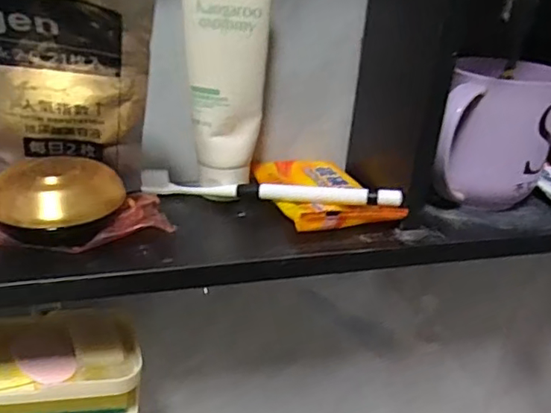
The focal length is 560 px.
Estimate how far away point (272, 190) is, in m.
0.379
